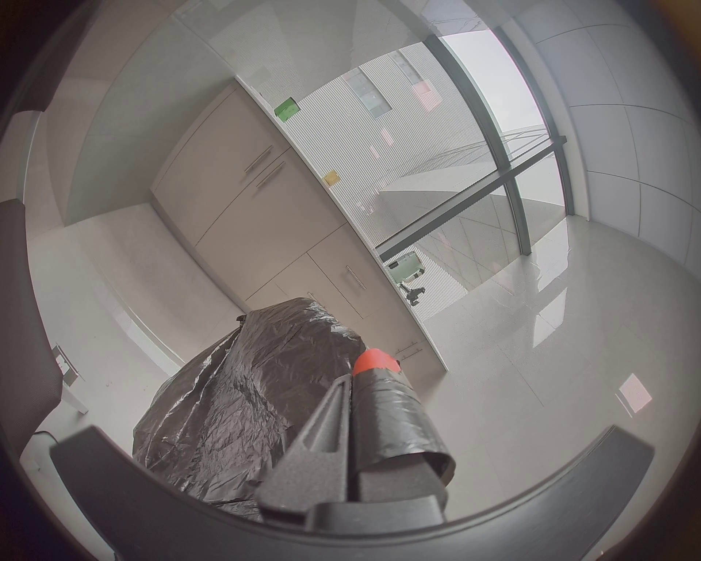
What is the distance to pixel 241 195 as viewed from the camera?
0.68 m

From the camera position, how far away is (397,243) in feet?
4.06

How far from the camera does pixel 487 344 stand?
1139mm

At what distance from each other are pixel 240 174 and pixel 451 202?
1283 mm

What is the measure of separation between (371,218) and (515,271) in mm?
1408

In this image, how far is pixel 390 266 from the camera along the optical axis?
1271mm

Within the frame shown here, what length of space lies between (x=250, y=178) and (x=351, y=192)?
674mm

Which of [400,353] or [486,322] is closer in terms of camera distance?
[400,353]

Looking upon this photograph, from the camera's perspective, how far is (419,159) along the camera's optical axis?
1.08m

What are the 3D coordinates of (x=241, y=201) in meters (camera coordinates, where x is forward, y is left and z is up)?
(0.691, 0.452, 0.330)

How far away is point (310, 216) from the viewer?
0.74m

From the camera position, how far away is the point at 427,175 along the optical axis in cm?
113.5

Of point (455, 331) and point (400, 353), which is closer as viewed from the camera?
point (400, 353)

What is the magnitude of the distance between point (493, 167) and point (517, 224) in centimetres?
55.8

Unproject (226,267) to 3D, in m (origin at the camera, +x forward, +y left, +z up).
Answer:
(0.819, 0.600, 0.061)

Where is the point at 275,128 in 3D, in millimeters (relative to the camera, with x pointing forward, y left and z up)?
(572, 284, 583)

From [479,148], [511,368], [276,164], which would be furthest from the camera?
[479,148]

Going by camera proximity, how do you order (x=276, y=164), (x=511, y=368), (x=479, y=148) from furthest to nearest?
(x=479, y=148) → (x=511, y=368) → (x=276, y=164)

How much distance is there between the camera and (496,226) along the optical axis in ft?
4.33

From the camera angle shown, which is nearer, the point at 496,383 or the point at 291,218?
the point at 291,218

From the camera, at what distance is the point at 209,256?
789 mm

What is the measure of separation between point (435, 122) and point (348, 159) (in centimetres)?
66.2

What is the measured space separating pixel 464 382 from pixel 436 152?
1567 mm
